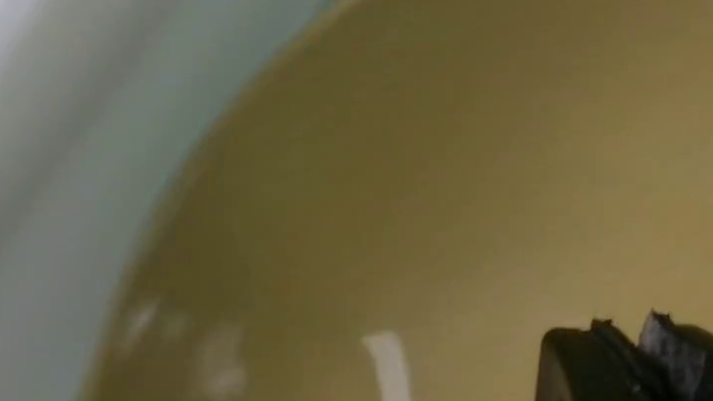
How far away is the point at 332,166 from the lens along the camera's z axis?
0.639 ft

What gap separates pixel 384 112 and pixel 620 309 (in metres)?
0.086

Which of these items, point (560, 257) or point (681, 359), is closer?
point (681, 359)

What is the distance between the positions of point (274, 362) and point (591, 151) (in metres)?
0.089

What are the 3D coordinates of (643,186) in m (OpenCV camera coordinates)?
(0.068, -0.003, 0.219)

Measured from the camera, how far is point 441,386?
0.775 ft

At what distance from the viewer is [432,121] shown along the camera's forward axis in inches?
7.80

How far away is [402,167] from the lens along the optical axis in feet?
0.665

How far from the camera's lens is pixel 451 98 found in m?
0.196

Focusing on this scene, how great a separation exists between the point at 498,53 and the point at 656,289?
0.078 metres

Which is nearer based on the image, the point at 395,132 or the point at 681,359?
the point at 681,359

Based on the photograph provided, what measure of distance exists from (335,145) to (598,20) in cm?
6.2

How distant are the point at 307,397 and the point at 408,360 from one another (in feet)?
0.094

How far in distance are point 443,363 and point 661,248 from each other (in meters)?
0.061

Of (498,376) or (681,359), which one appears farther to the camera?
(498,376)

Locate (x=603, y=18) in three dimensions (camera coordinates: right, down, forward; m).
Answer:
(0.052, -0.039, 0.194)

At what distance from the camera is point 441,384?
236mm

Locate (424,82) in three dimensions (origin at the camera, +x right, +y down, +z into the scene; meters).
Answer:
(0.014, -0.025, 0.192)

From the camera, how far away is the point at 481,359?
0.236 m

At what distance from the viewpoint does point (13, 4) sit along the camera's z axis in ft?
0.407

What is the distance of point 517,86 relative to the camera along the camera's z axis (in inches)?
7.86
